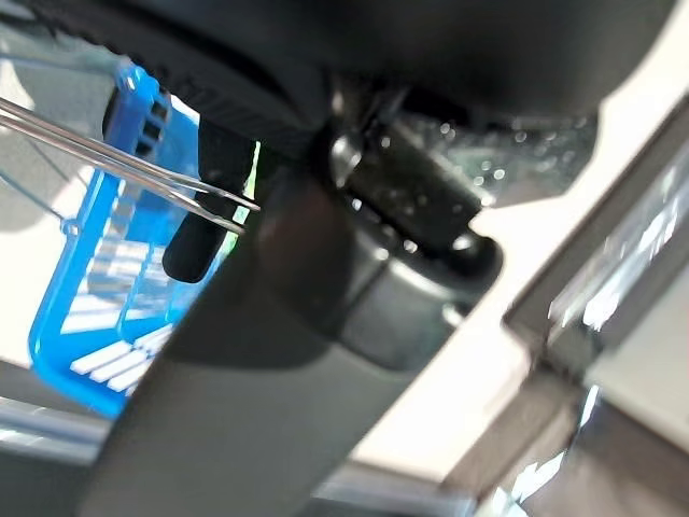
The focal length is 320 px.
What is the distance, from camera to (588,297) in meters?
0.810

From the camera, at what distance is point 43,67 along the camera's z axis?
0.374 meters

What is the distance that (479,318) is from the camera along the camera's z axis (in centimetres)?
93.5

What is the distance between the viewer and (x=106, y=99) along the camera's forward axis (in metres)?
0.420

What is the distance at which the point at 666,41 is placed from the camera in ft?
2.679

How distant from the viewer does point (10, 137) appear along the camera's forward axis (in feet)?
1.276

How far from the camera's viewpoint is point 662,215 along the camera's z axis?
0.783 metres

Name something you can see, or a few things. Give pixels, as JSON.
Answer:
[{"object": "blue basket", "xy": [92, 323]}]
